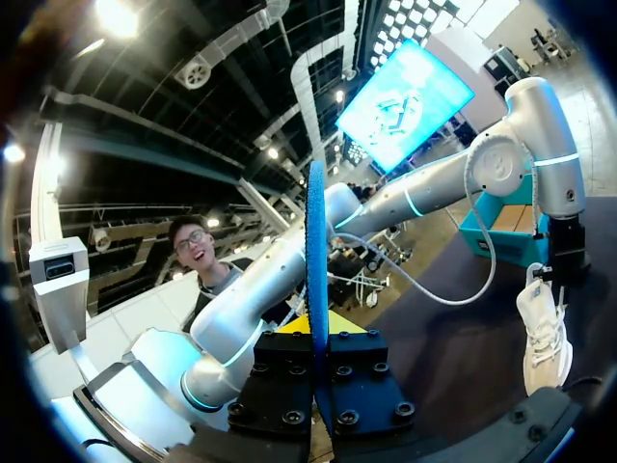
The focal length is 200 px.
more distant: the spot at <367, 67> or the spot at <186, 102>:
spot at <367, 67>
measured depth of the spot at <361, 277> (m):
2.9
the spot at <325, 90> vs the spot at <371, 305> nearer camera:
spot at <371, 305>
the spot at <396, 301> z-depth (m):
0.9
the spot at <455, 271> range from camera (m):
0.7
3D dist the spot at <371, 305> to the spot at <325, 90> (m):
6.1
